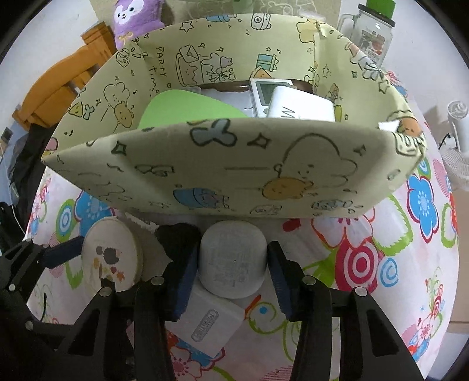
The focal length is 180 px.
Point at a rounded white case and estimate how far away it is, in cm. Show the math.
Location: (233, 260)
Endpoints: (199, 257), (266, 261)
Apparent size = √((266 - 199)² + (261 - 257)²) = 67 px
Real size ≈ 4.2 cm
Depth = focal length × real size / apparent size = 180 × 4.2 / 67 = 11.3 cm
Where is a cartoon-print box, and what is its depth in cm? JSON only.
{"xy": [234, 170], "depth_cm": 5.8}
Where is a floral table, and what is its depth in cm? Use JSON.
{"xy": [366, 263], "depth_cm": 11.2}
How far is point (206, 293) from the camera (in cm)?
10.4
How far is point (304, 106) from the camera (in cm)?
9.6
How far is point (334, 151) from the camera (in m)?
0.045
